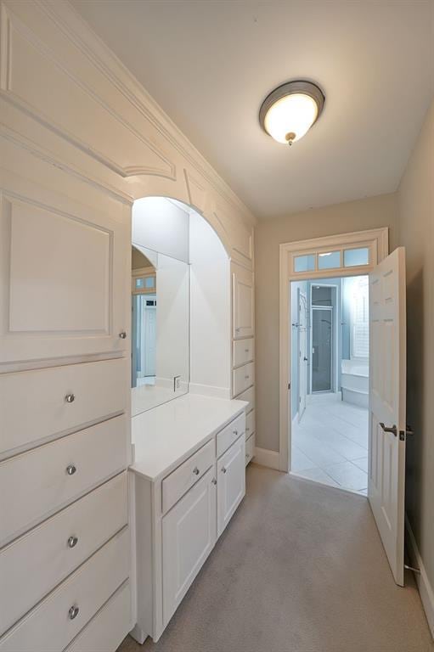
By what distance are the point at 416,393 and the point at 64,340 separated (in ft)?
6.66

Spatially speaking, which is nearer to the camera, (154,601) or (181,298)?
(154,601)

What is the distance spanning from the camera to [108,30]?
987mm

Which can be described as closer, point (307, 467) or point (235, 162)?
point (235, 162)

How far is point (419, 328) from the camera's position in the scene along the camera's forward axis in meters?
1.58

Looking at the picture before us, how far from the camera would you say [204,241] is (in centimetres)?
231

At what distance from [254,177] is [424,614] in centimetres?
288

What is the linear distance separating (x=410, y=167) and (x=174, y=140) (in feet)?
5.36

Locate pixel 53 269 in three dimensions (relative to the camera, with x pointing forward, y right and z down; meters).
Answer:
(0.85, -0.55, -0.19)

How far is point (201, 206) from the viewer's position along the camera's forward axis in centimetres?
178

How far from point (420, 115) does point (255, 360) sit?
222 centimetres

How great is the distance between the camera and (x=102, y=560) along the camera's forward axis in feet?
3.33

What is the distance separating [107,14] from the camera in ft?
3.07

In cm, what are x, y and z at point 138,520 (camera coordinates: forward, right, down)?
(115, -36, 89)

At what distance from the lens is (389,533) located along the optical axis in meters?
1.60

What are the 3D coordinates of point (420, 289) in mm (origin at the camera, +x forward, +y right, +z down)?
(1560, 1261, -223)

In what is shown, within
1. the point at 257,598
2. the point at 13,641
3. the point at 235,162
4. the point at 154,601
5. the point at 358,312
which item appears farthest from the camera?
the point at 358,312

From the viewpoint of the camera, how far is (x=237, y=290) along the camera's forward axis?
7.64ft

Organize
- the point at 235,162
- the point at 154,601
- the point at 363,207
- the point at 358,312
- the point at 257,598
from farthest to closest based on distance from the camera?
the point at 358,312
the point at 363,207
the point at 235,162
the point at 257,598
the point at 154,601

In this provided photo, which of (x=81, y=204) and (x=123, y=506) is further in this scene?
(x=123, y=506)

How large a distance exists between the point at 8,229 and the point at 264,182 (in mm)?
1894

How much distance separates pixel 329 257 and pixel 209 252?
119 centimetres

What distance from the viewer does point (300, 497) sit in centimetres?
221
